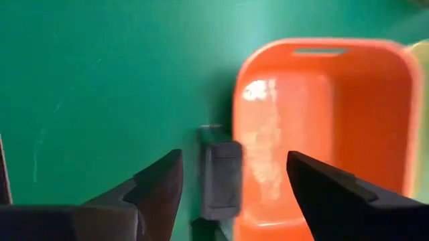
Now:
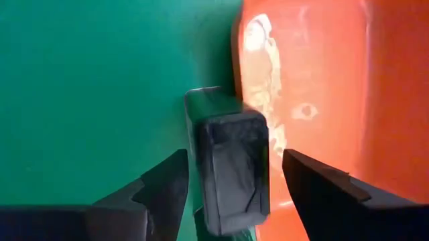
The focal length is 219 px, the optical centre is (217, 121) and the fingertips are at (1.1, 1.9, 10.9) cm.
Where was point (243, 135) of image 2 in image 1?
[231, 156]
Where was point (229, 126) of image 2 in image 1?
[222, 149]
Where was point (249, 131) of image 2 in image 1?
[235, 154]
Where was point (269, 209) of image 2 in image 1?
[240, 207]
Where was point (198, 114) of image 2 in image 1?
[204, 140]
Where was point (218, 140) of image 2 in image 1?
[215, 157]
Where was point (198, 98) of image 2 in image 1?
[205, 131]
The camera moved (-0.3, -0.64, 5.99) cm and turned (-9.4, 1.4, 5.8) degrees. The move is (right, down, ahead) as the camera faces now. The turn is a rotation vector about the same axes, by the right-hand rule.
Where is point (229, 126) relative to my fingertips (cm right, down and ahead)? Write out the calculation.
Same point in image 1: (222, 149)
Lens distortion: small, but there's too little parallax to triangulate reliably
Estimated depth ~ 9.0 cm
Right of the camera = (x - centre x) * depth / focal length = (229 - 217) * 9.0 / 219 = 0.5 cm
Down from the camera = (y - centre y) * depth / focal length = (126 - 121) * 9.0 / 219 = 0.2 cm
From the fingertips = (right, down, depth) - fingertips = (0.5, 0.2, 9.0) - (1.1, 1.9, 10.9) = (-0.6, -1.7, -1.9) cm
Would the fingertips close on that exact spot? no
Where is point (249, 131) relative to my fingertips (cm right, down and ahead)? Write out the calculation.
Same point in image 1: (235, 154)
Lens distortion: small
With the camera's turn undone = (235, 154) rotated by (9.4, -1.4, -5.8) degrees = (231, 116)
Disparity in x = 231 - 249 = -18 px
Pixels from centre = 231 - 217 = 14 px
Depth = (focal length * move right - pixels from centre * move ahead) / disparity = (219 * (-0.3) - 14 * 5.99) / (-18) = (-65.7 - 83.86) / (-18) = -149.56 / (-18) = 8.3 cm
Right of the camera = (x - centre x) * depth / focal length = (249 - 217) * 8.3 / 219 = 1.2 cm
Down from the camera = (y - centre y) * depth / focal length = (131 - 121) * 8.3 / 219 = 0.4 cm
From the fingertips = (right, down, depth) - fingertips = (1.2, 0.4, 8.3) - (1.1, 1.9, 10.9) = (0.1, -1.5, -2.6) cm
Would the fingertips close on that exact spot? no
